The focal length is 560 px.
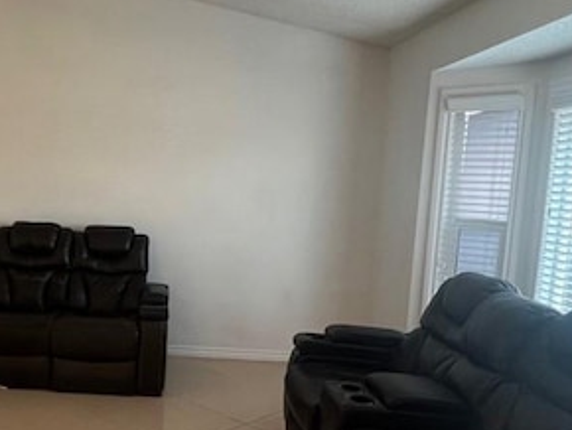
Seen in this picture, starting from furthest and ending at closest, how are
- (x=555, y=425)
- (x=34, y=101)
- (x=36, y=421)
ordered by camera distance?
1. (x=34, y=101)
2. (x=36, y=421)
3. (x=555, y=425)

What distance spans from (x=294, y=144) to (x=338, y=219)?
716 millimetres

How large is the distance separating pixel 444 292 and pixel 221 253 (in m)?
1.93

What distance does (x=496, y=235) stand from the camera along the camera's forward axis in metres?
4.05

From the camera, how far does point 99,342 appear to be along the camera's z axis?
3.50 meters

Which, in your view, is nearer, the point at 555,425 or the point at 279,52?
the point at 555,425

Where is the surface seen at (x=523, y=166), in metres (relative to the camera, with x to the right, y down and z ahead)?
(1.38, -0.28, 3.92)

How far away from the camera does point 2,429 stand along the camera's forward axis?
283 cm

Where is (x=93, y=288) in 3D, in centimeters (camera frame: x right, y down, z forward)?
(-141, 54, 391)

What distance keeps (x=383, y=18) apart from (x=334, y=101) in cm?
82

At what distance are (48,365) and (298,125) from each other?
8.94 ft

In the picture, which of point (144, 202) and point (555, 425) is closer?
point (555, 425)

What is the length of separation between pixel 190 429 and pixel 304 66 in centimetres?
297

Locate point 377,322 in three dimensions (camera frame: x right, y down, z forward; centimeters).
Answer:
(69, 88, 478)

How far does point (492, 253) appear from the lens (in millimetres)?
4076

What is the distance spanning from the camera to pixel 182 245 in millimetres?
4555

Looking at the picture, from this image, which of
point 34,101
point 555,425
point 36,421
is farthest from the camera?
point 34,101

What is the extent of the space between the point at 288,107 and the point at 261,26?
0.67 metres

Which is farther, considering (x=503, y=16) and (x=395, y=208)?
(x=395, y=208)

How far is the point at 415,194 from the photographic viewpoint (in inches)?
175

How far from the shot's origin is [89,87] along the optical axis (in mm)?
4339

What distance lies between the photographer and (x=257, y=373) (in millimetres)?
4383

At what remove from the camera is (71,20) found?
428 cm
